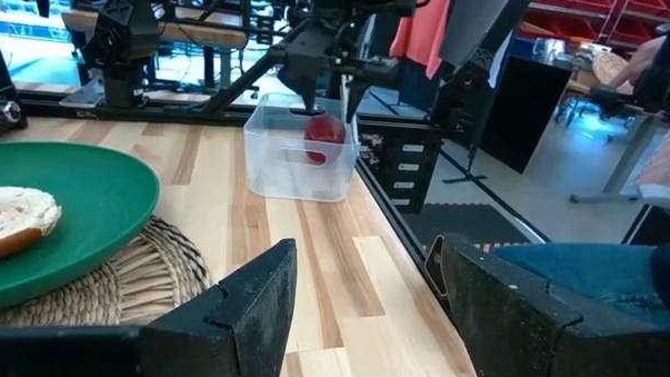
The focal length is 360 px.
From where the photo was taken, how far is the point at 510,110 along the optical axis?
315.2cm

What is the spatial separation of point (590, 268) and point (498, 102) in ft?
9.563

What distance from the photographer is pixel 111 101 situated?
58.7 centimetres

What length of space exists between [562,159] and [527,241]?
1.921 metres

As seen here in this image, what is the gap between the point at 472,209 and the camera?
237.9 cm

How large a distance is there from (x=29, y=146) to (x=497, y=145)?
348.8 centimetres

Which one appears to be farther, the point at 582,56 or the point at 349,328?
the point at 582,56

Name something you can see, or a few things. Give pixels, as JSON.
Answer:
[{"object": "small red apple", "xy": [325, 134]}, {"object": "clear plastic tub", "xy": [300, 156]}]

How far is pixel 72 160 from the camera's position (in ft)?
1.294

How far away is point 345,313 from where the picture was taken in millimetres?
298

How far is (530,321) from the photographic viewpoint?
2.54 inches

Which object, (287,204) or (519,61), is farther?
(519,61)

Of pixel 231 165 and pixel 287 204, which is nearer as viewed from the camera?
pixel 287 204

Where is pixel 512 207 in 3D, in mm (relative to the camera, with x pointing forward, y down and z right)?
(2479, 132, 1234)

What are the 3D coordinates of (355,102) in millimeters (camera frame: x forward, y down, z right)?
(507, -120, 28)

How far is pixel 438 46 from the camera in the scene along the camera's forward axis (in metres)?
3.467

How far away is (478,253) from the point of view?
0.093 meters

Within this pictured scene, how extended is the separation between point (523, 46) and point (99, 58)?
11.247ft
